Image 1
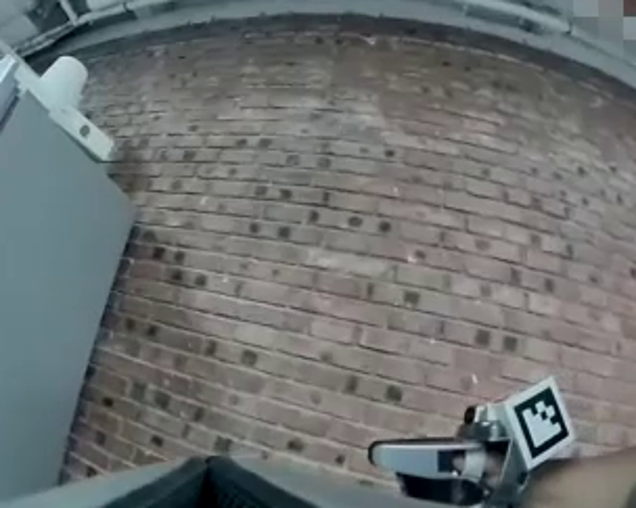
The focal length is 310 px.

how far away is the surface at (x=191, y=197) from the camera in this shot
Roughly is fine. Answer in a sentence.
I'd say 931 millimetres.

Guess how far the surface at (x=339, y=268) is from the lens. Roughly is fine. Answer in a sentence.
It's about 848 millimetres away.

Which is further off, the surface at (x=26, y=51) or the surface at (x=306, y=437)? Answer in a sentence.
I'd go with the surface at (x=26, y=51).

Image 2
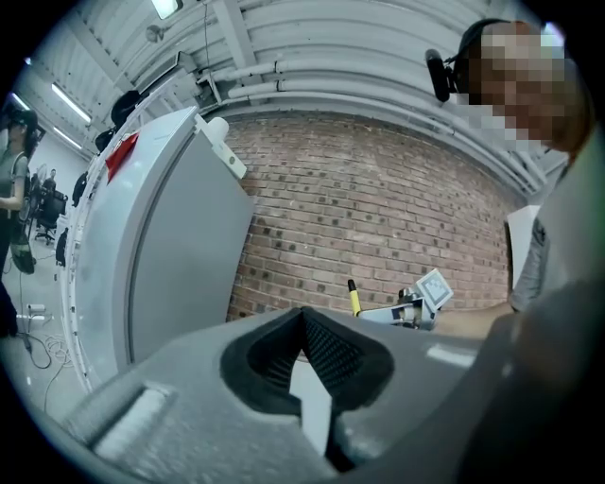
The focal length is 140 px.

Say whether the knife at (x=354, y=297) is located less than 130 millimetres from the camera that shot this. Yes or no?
no

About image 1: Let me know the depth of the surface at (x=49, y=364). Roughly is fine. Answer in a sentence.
It's about 518 millimetres away.

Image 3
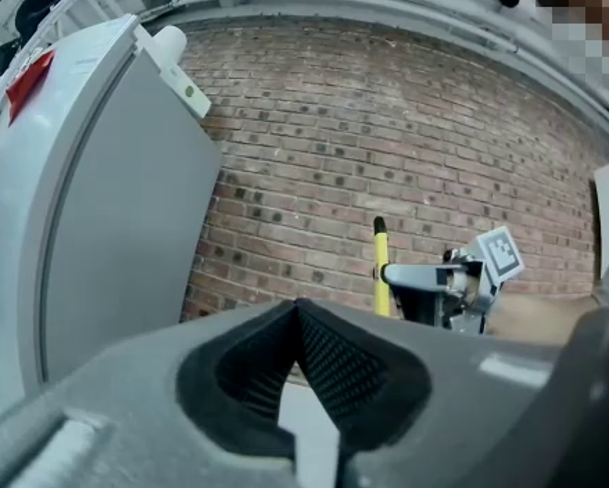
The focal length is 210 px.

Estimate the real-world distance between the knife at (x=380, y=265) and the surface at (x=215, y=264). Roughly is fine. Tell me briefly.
Around 649 millimetres, point to point.

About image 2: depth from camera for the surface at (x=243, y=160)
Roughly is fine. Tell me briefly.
Maybe 925 millimetres.

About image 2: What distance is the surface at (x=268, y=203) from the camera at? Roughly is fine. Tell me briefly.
Close to 820 millimetres.

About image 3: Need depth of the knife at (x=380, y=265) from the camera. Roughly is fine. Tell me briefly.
Depth: 267 millimetres.

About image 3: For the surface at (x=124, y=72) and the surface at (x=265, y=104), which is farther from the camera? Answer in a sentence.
It would be the surface at (x=265, y=104).

